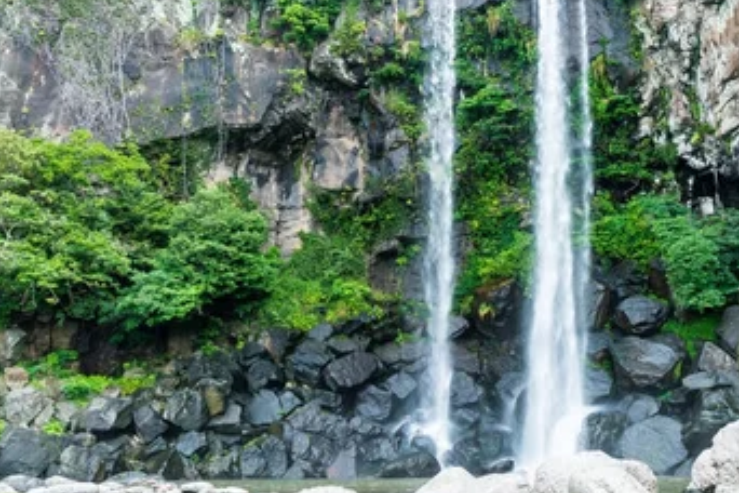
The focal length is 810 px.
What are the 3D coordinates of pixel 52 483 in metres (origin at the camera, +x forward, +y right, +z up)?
(13.34, -4.81, -3.58)

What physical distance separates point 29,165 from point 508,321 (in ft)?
38.8

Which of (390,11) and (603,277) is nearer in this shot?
(603,277)

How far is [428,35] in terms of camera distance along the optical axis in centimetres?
2314

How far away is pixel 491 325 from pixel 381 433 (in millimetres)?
3790

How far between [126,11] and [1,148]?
6.66 m

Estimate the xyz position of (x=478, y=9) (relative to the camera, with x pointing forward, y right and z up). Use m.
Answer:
(22.83, 3.15, 6.83)

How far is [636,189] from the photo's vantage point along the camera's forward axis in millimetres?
21625

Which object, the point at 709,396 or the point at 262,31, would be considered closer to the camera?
the point at 709,396

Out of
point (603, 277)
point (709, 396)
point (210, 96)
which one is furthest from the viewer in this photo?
point (210, 96)

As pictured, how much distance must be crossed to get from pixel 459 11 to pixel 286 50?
5.23m

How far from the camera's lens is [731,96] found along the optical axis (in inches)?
755

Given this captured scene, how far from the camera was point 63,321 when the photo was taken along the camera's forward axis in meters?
19.7

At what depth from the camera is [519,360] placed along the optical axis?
754 inches

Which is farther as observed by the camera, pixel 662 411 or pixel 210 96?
pixel 210 96

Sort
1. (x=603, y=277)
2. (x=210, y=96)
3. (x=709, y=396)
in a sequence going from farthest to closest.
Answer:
1. (x=210, y=96)
2. (x=603, y=277)
3. (x=709, y=396)

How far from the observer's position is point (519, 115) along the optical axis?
21.9 metres

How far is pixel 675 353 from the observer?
1707 centimetres

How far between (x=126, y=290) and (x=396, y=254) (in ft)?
23.2

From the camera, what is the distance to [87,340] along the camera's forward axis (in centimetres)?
1996

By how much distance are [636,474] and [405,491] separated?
3964mm

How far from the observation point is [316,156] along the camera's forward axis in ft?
77.3

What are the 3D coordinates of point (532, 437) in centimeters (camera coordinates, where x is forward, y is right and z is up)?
(1772, 354, -410)
